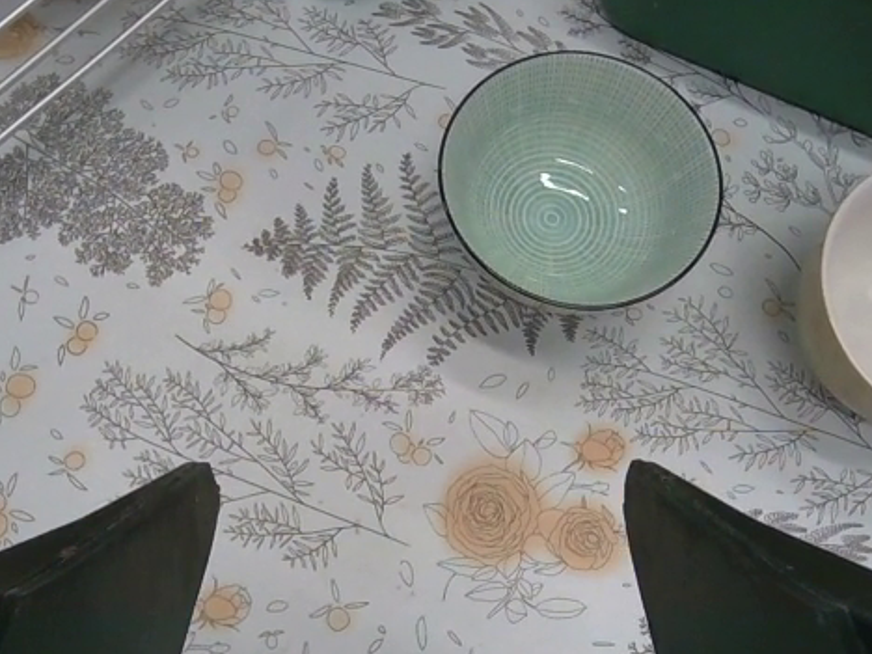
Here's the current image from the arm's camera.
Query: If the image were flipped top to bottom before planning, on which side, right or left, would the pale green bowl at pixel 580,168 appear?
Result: Right
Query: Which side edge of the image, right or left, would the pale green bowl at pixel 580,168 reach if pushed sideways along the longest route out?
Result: Left
